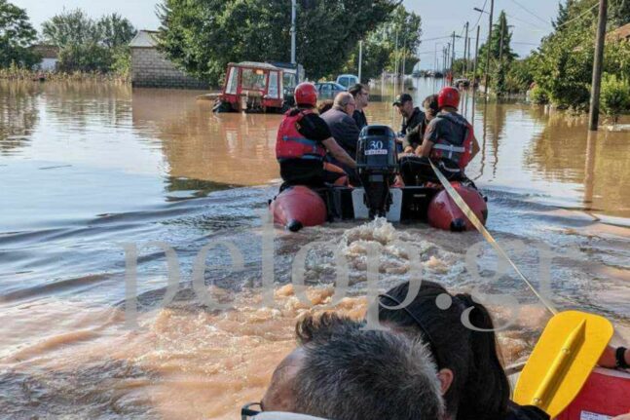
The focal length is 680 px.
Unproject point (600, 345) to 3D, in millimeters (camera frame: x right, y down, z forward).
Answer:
(1007, 478, 2408)

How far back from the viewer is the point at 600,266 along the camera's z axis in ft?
21.3

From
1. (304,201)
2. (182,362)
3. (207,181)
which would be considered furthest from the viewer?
(207,181)

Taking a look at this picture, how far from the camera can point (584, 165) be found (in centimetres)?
1382

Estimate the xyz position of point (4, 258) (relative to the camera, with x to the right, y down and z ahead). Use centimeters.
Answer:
(-297, 47, 652)

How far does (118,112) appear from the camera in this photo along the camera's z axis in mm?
27109

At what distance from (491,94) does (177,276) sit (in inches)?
1868

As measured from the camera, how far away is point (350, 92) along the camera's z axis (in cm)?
1027

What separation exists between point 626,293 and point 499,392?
440 centimetres

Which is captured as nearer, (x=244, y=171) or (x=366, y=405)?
(x=366, y=405)

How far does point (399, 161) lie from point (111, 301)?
14.7 feet

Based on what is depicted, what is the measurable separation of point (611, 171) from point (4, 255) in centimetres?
1066

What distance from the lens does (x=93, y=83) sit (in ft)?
219

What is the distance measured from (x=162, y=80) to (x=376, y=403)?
2195 inches

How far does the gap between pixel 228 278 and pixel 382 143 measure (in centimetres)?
256

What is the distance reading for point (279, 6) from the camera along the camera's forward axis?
39.1 metres

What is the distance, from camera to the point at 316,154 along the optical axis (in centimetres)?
802

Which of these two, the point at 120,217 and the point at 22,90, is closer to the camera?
the point at 120,217

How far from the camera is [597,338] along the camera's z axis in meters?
2.43

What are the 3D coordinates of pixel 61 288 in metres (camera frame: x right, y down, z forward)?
(-2.10, 0.65, 5.66)

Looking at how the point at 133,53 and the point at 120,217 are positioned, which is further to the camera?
the point at 133,53

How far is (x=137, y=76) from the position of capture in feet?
179

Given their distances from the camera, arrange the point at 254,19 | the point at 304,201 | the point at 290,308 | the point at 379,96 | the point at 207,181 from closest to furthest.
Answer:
the point at 290,308 < the point at 304,201 < the point at 207,181 < the point at 254,19 < the point at 379,96
